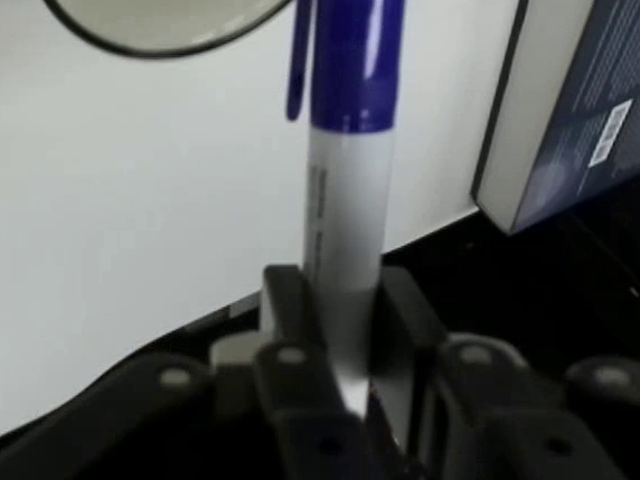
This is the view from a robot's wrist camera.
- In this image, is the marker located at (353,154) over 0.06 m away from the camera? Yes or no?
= Yes
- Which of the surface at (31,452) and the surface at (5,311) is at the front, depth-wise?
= surface at (31,452)
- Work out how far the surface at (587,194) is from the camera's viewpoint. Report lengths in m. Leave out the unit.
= 0.59
